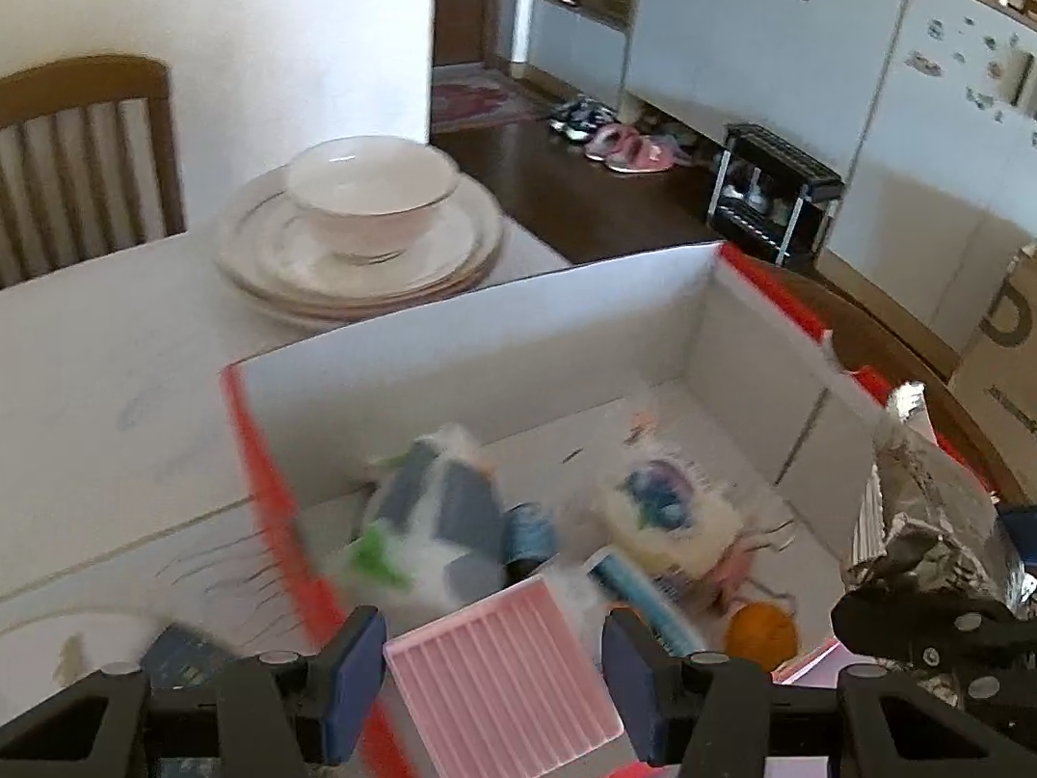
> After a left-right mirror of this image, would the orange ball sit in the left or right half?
Left.
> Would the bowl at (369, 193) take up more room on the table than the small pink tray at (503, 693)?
Yes.
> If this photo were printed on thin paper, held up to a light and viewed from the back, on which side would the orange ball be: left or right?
Left.
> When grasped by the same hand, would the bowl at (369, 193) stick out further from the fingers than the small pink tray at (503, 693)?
Yes.
